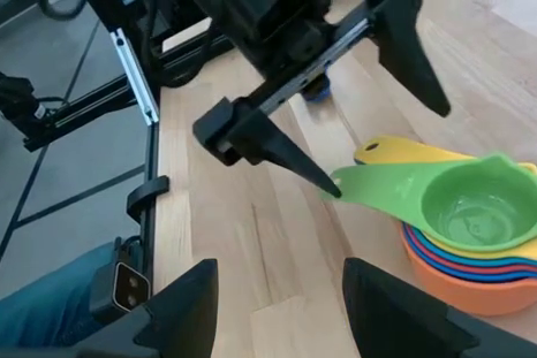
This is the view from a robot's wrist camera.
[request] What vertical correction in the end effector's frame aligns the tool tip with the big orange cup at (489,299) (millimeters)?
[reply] 60 mm down
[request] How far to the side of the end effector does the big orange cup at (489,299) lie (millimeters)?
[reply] 122 mm right
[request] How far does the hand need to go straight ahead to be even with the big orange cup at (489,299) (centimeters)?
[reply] 7.5 cm
